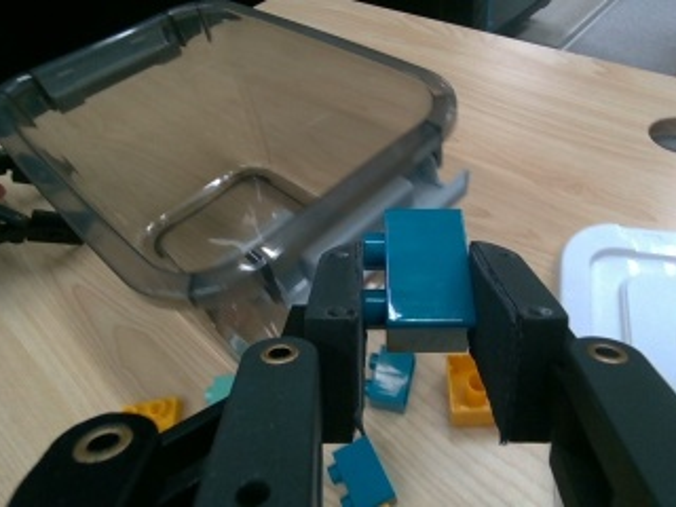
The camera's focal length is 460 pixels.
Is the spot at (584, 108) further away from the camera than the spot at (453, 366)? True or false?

true

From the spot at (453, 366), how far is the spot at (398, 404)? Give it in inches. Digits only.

1.4

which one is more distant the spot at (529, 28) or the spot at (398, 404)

spot at (529, 28)

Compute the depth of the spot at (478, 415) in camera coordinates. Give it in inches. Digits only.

8.7

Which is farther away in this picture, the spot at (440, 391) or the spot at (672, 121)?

spot at (672, 121)

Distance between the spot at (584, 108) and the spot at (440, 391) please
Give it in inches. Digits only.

11.6

